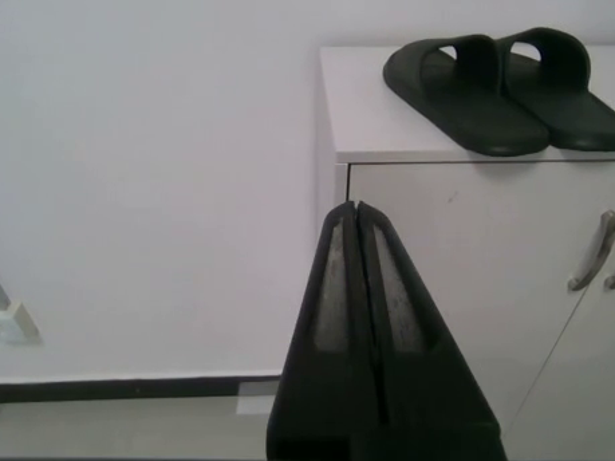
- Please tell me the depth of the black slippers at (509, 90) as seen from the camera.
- About 35.9 centimeters.
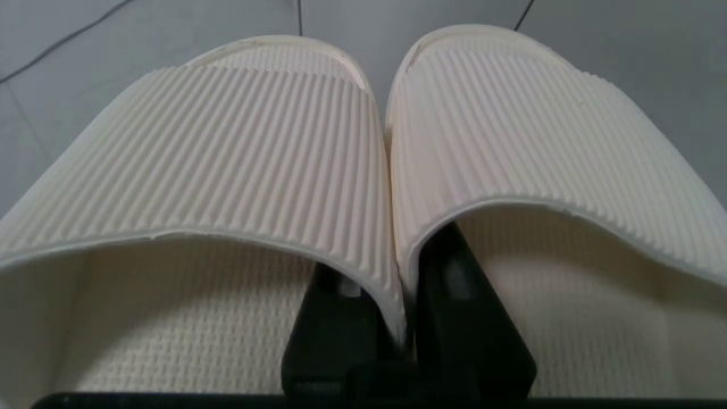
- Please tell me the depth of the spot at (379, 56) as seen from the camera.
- About 30.7 centimeters.
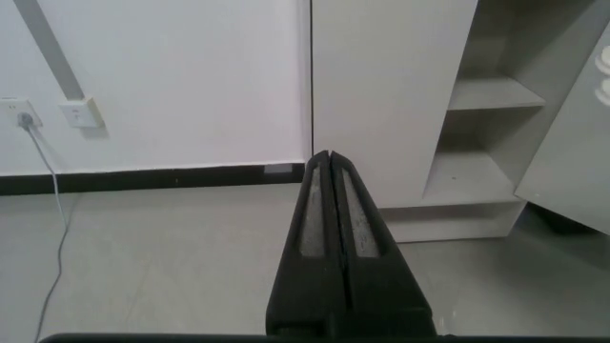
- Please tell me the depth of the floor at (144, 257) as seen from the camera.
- About 73.4 centimeters.
